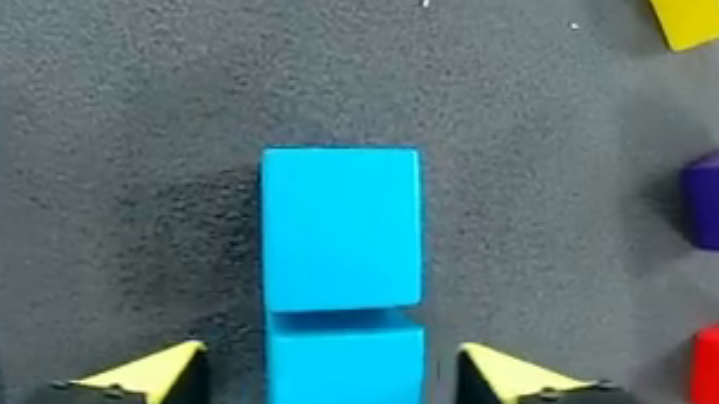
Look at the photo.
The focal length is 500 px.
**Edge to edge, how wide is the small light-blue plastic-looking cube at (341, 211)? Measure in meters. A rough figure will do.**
~0.03 meters

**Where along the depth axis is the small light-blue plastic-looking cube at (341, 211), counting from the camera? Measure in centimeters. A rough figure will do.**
~9 centimeters

